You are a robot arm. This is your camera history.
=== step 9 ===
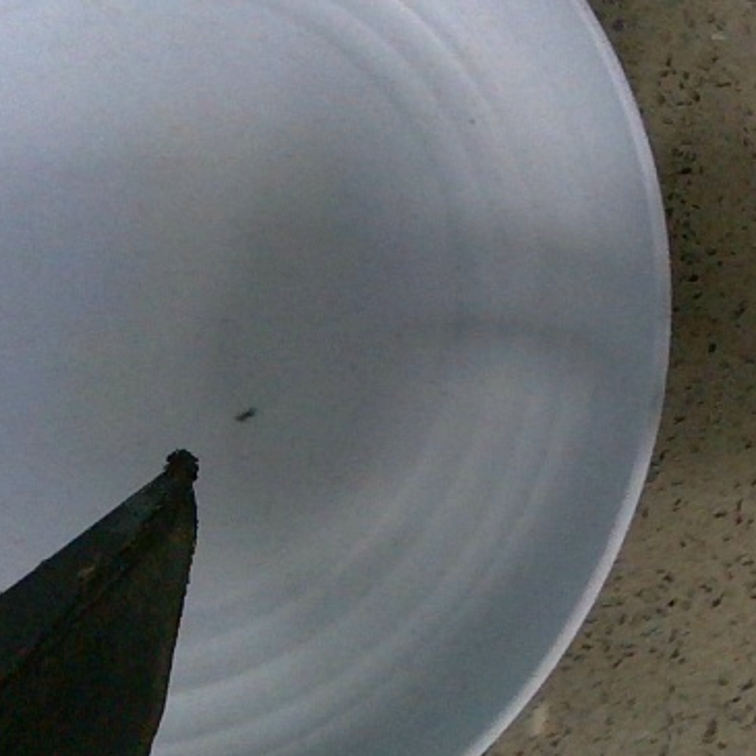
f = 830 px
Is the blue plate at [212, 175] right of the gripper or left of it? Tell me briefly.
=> Left, that's it.
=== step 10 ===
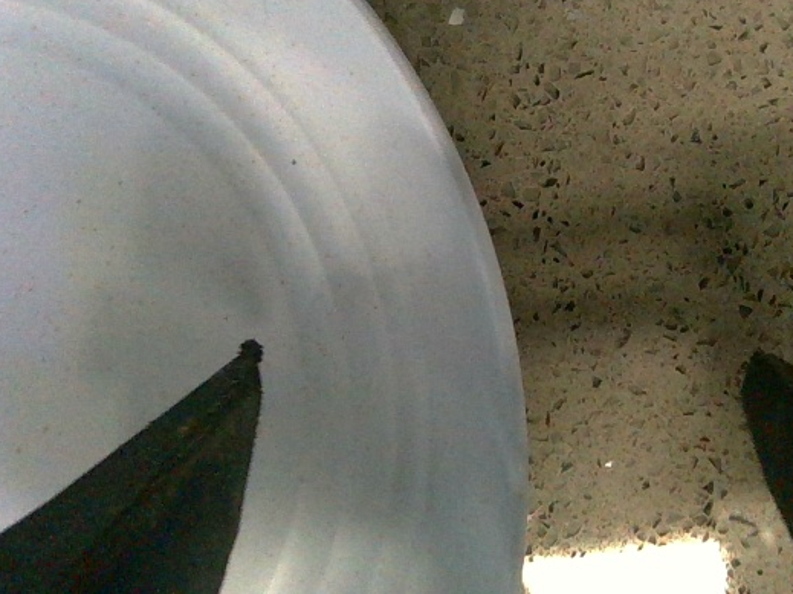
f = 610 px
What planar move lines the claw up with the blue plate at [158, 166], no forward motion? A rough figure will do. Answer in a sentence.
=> Adjust 0.06 meters left and 0.02 meters up.
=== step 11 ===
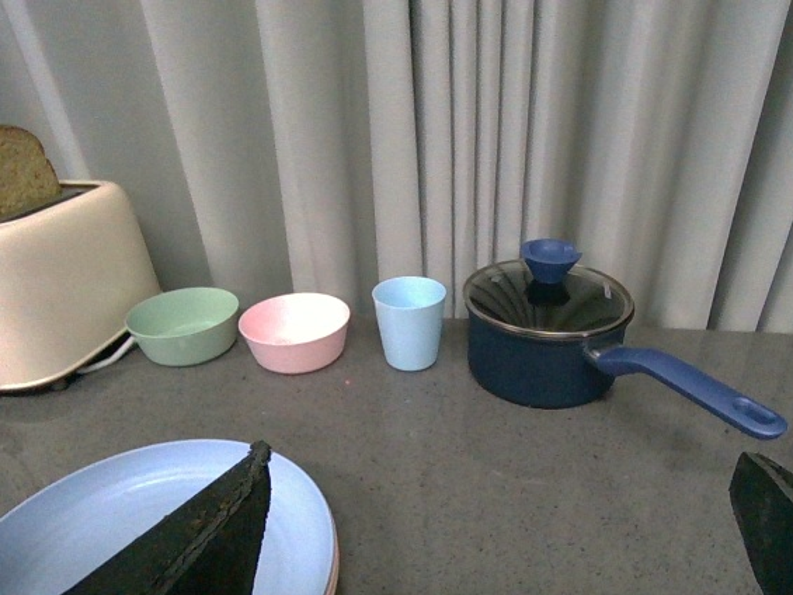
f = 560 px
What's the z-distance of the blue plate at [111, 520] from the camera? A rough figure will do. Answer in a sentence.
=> It's 0.41 meters away.
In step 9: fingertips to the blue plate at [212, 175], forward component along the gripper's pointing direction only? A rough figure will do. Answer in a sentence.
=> It's 0.09 meters.
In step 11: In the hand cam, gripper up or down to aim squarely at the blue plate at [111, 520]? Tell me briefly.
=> Down, in the camera frame.
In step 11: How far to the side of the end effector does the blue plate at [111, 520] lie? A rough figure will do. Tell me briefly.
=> Should be 0.26 meters left.
